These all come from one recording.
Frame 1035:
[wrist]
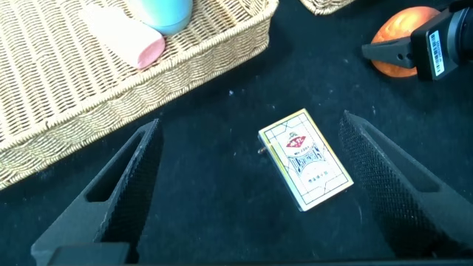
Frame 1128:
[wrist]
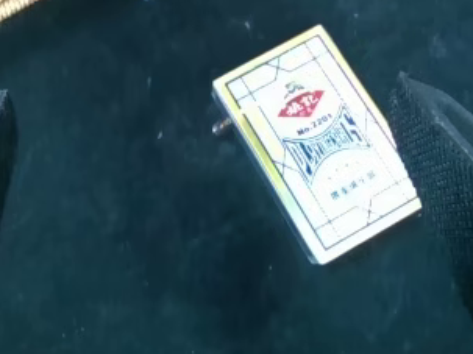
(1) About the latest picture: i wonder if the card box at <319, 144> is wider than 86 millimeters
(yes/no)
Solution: no
